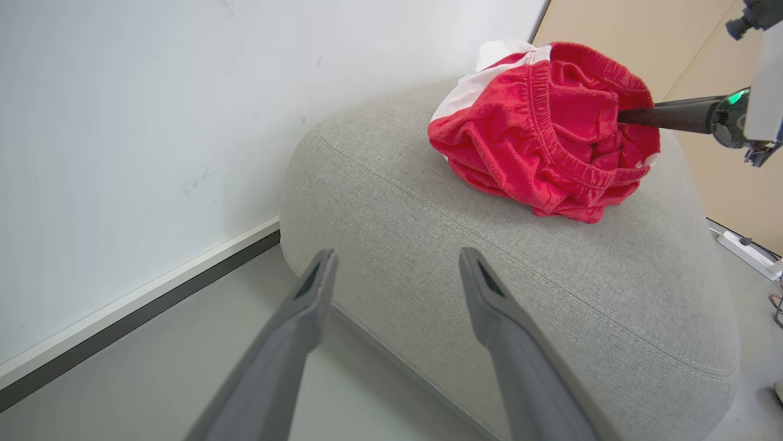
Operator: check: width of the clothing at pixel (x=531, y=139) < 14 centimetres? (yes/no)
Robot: no
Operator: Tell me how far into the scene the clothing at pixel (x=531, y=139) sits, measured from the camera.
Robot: It's roughly 26.1 centimetres from the lens.
